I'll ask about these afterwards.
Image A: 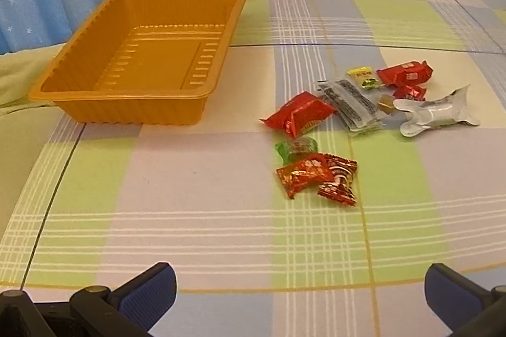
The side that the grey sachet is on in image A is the right.
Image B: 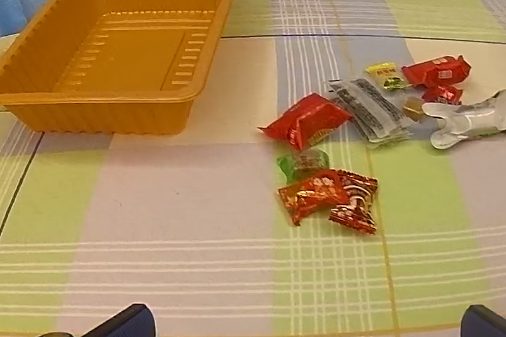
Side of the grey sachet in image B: right.
